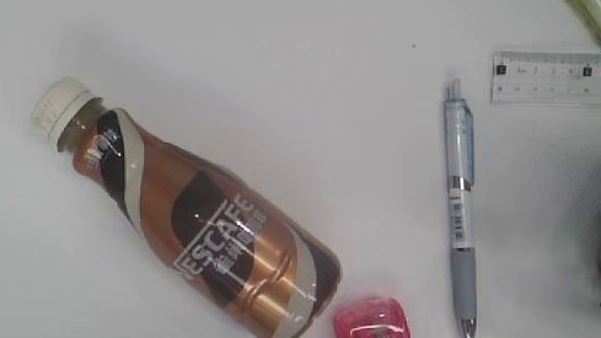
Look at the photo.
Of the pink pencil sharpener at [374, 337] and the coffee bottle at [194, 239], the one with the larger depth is the pink pencil sharpener.
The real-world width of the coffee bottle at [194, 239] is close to 5 cm.
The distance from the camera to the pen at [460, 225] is 34 cm.
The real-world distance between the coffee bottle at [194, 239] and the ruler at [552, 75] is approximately 23 cm.
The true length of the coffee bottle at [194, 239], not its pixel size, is 16 cm.
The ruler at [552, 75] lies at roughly 35 cm from the camera.
